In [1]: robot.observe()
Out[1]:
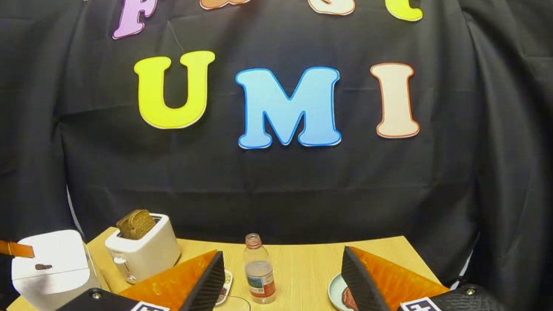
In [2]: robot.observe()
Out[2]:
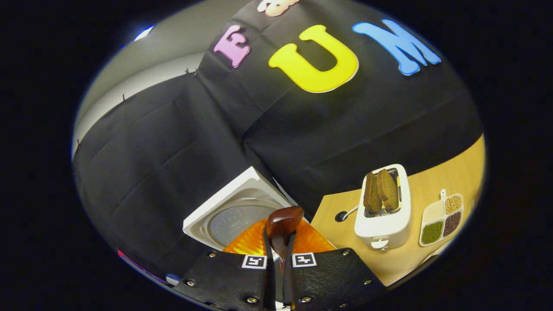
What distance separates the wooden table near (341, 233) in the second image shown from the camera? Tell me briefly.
It's about 38.4 centimetres away.
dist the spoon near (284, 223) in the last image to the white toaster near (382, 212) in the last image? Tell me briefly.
Best guess: 26.0 centimetres.
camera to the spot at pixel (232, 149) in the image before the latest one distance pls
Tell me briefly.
Close to 80.5 centimetres.
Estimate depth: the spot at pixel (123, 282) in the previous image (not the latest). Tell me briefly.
The spot at pixel (123, 282) in the previous image (not the latest) sits about 49.1 centimetres away.
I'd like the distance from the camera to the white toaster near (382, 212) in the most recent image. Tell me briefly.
About 21.3 centimetres from the camera.
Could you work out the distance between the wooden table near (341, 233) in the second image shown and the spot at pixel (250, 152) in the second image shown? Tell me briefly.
That's roughly 59.5 centimetres.
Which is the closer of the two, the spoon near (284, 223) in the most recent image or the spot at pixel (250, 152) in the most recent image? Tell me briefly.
That would be the spoon near (284, 223) in the most recent image.
